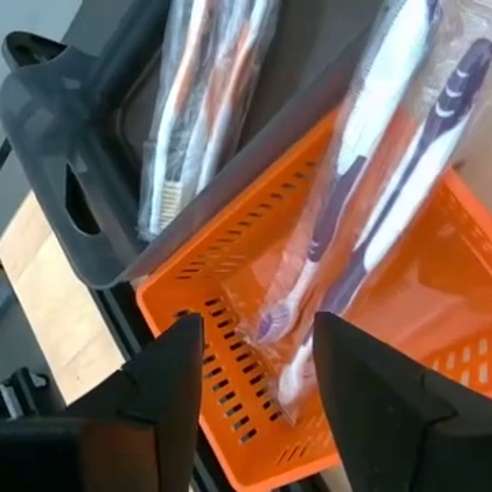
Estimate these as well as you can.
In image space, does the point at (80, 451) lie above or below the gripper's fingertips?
below

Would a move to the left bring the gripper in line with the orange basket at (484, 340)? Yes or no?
no

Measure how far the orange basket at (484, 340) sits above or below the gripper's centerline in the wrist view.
0.038 m down

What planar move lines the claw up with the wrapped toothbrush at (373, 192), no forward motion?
0.046 m to the right, then 0.022 m up

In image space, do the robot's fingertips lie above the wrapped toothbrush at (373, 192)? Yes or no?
no

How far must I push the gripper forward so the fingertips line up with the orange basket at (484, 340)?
0.056 m

